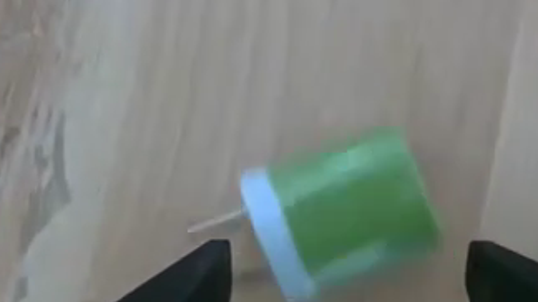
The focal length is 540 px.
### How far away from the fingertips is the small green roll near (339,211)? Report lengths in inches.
0.6 inches

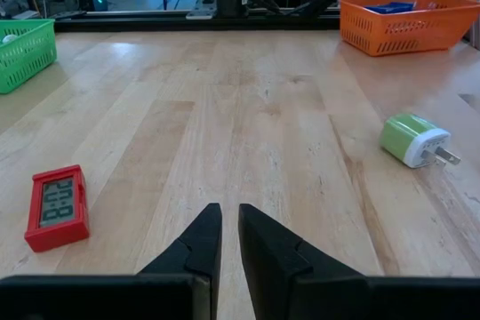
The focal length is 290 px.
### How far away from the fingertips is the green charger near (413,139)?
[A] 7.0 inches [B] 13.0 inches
A

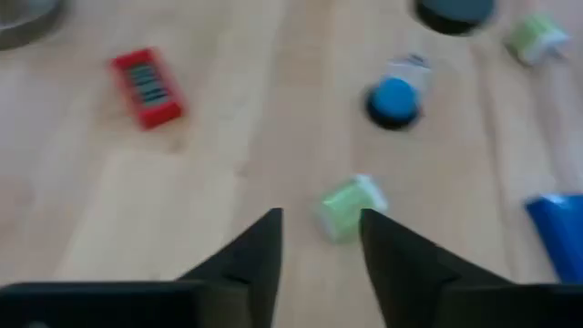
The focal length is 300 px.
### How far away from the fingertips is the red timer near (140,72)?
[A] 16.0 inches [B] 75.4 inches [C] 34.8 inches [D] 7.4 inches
D

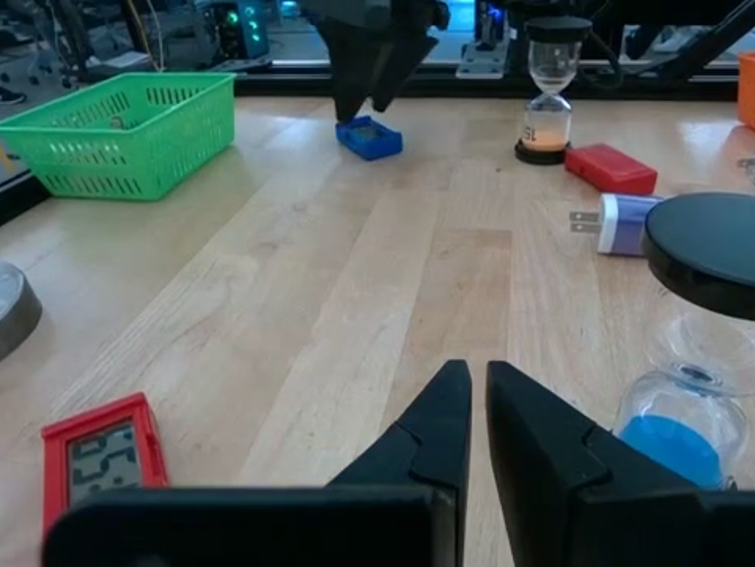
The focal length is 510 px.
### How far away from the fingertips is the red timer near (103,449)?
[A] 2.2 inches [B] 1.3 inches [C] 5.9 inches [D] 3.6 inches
C

